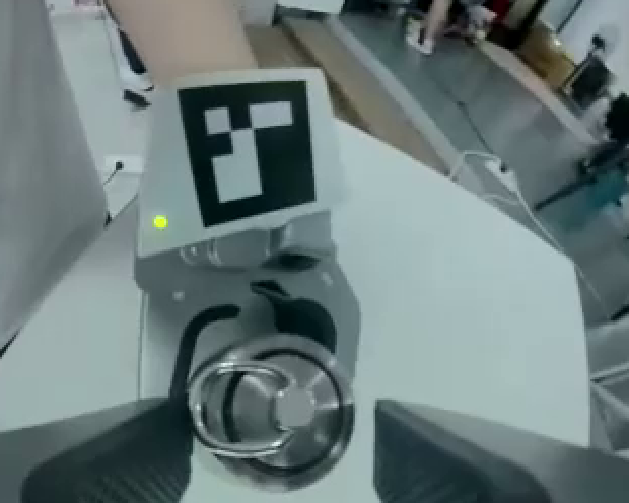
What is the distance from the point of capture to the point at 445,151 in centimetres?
152.8

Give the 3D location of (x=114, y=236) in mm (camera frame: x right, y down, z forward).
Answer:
(-177, -13, 238)

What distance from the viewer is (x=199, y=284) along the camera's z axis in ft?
0.455

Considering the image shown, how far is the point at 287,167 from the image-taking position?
0.387ft

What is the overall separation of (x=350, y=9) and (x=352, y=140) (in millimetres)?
2706

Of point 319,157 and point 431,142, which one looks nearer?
point 319,157

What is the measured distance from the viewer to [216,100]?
0.098 m

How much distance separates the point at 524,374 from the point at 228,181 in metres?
0.382

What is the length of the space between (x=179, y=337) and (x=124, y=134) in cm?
146.6

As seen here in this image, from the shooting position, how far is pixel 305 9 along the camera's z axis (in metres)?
1.991

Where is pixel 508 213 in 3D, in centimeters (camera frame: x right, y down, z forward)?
(93.1, -17.7, 135.0)

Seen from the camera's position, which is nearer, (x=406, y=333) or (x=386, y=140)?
(x=406, y=333)

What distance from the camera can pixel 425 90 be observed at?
177.4cm

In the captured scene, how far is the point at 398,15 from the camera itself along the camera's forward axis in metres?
2.507

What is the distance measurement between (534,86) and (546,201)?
272.4cm

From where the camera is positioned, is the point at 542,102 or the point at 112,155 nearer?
the point at 112,155

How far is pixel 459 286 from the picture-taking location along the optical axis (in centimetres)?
34.0

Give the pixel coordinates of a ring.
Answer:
(238, 398)
